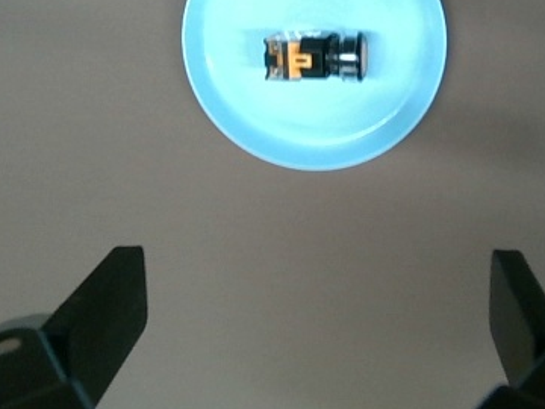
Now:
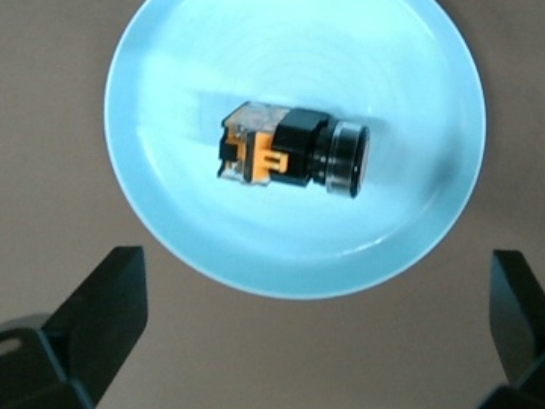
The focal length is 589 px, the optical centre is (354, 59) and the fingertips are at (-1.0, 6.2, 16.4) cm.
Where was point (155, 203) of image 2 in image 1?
[223, 113]
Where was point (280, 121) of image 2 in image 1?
[303, 36]
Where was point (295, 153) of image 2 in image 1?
[315, 53]
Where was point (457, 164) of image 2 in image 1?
[430, 55]
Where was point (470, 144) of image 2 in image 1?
[436, 39]
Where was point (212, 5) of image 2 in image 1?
out of view
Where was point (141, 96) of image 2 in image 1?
[205, 39]
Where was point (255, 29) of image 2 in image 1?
out of view
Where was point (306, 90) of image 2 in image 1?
[320, 18]
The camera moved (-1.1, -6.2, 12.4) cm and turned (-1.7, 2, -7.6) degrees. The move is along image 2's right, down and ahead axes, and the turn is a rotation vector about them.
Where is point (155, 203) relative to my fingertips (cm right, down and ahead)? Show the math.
In image 1: (223, 113)
Lens distortion: small
Without the rotation = (223, 113) rotated by (1.7, -2, 7.6) degrees = (197, 77)
Parallax in y = 77 - 203 = -126 px
Pixels from centre = 77 - 59 = 18 px
Depth = (focal length * move down - pixels from centre * move ahead) / parallax = (589 * (-6.2) - 18 * 12.4) / (-126) = (-3651.8 - 223.2) / (-126) = -3875 / (-126) = 30.8 cm
Right of the camera ~ -10.5 cm
Down from the camera ~ 7.6 cm
Offset = (right, down, depth) - fingertips = (-10.5, 7.6, 30.8) - (-1.0, 6.2, 16.4) = (-9.5, 1.4, 14.4) cm
Between the fingers? no
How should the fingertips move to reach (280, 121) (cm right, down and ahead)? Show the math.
In image 1: (303, 36)
Lens distortion: small
Without the rotation = (303, 36) rotated by (1.7, -2, 7.6) degrees = (287, 10)
Parallax in y = 10 - 121 = -111 px
Pixels from centre = 10 - 59 = -49 px
Depth = (focal length * move down - pixels from centre * move ahead) / parallax = (589 * (-6.2) - (-49) * 12.4) / (-111) = (-3651.8 - (-607.6)) / (-111) = -3044.2 / (-111) = 27.4 cm
Right of the camera = (x - centre x) * depth / focal length = (280 - 354) * 27.4 / 589 = -3.4 cm
Down from the camera = (y - centre y) * depth / focal length = (121 - 59) * 27.4 / 589 = 2.9 cm
Offset = (right, down, depth) - fingertips = (-3.4, 2.9, 27.4) - (-1.0, 6.2, 16.4) = (-2.4, -3.3, 11.0) cm
Between the fingers? no
